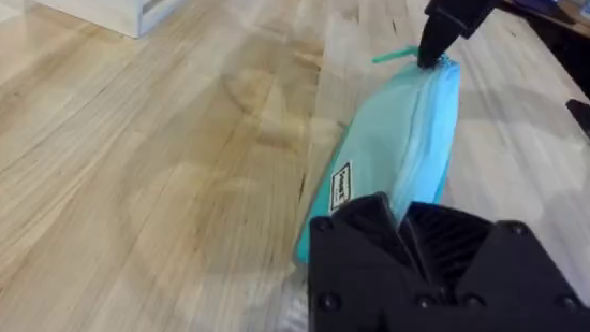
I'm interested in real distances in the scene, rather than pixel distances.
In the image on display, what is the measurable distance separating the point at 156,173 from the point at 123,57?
0.143 meters

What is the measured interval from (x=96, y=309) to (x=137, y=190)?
0.265 ft

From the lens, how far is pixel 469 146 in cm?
41.4

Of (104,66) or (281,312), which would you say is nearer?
(281,312)

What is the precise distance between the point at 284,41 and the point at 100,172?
276 mm

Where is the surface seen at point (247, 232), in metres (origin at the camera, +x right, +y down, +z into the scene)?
(-0.031, 0.043, 0.256)

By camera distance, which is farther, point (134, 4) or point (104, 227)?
point (134, 4)

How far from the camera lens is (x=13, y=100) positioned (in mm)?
282

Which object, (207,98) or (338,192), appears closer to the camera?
(338,192)

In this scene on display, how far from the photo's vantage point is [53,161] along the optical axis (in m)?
0.255

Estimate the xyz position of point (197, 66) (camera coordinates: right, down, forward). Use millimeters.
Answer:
(-92, -95, 374)

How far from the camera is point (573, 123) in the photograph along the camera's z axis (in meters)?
0.541

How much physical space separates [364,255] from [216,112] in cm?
24.2

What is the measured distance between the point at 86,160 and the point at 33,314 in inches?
4.11

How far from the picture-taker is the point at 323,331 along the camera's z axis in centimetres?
9.3

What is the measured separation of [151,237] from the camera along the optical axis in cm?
23.5

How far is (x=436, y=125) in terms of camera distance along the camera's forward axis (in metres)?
0.222

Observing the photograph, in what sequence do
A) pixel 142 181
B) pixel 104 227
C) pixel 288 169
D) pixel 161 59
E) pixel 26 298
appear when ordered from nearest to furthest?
pixel 26 298 < pixel 104 227 < pixel 142 181 < pixel 288 169 < pixel 161 59

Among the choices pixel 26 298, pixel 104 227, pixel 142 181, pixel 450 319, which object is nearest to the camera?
pixel 450 319

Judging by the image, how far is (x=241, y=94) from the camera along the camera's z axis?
362mm

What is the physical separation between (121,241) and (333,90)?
257mm

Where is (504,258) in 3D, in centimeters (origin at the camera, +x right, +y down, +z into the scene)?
(6.1, 2.7, 11.2)

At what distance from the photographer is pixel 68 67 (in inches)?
12.70
